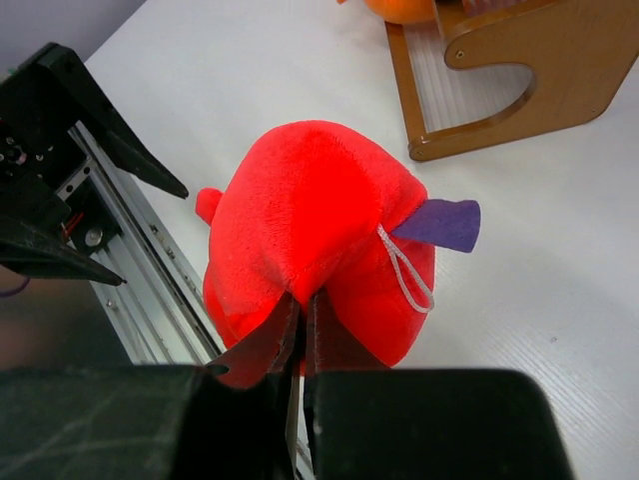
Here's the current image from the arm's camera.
<question>If the red toy should be pushed toward the purple tag at pixel [444, 224], do the fingers go on its left or right side in the camera image? Format: JSON</question>
<answer>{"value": "left"}</answer>
<question>Which direction, left or right as seen in the image, should the purple tag at pixel [444, 224] be nudged to get it farther from the red toy? Format: JSON</question>
<answer>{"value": "right"}</answer>
